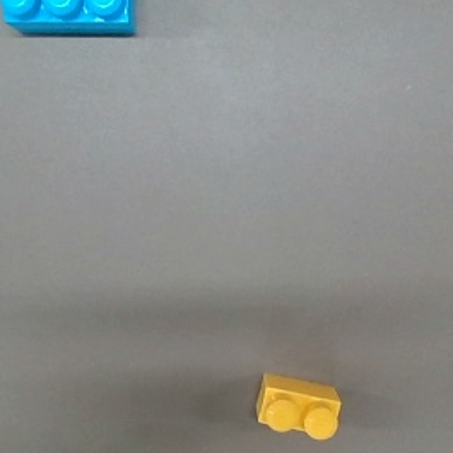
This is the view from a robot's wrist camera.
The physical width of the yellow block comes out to 4.1cm.
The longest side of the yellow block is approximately 6.3cm.
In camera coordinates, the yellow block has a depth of 52.4cm.
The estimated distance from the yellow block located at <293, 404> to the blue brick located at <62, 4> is 34.9cm.
